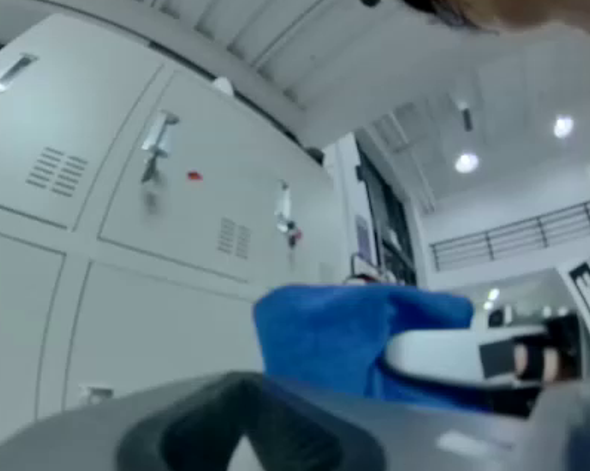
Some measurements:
The depth of point (283, 104) is 1508 mm.
Point (116, 384) has a depth from the camera of 170 mm.
Between point (148, 218) and point (116, 384), the distance is 225 mm.
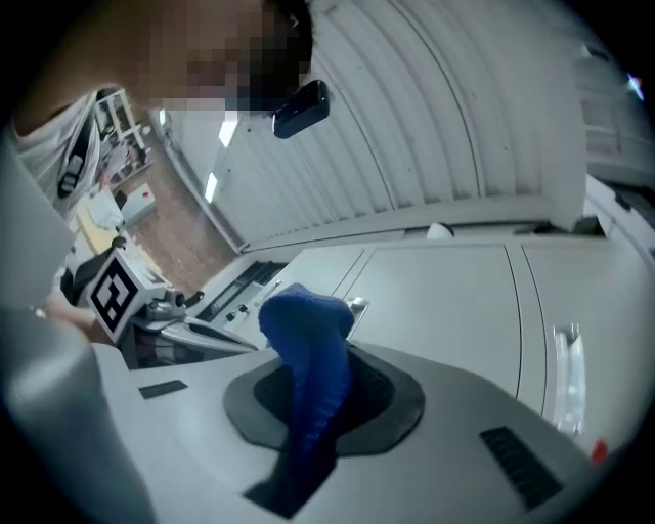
The depth of point (380, 193) is 1328 mm.
Point (374, 307) has a depth from the camera of 231 mm.
Between point (329, 206) and point (336, 258), the distance is 1505 mm.
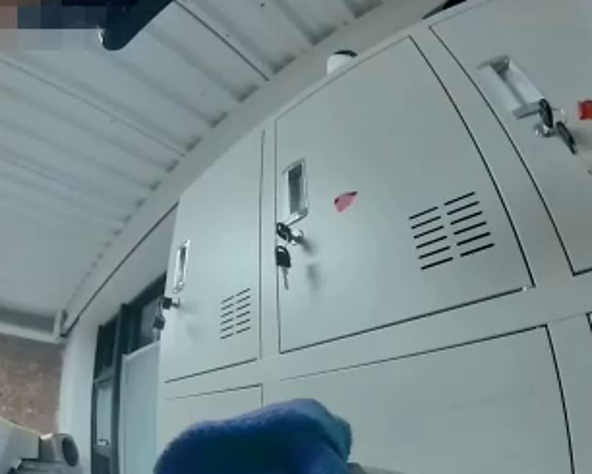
The depth of point (211, 258) is 495 mm.
Point (120, 455) has a depth from the camera of 2181 mm.
Between point (229, 74) and point (211, 258), the distance is 1377 mm.
